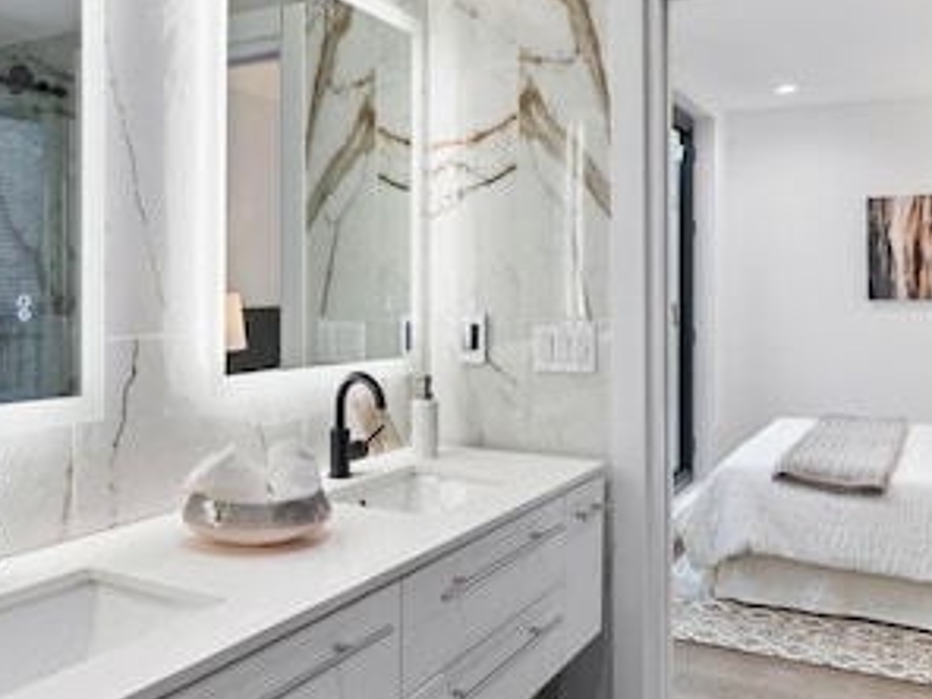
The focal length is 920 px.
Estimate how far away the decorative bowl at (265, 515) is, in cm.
152.5
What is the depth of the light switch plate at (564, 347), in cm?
243.6
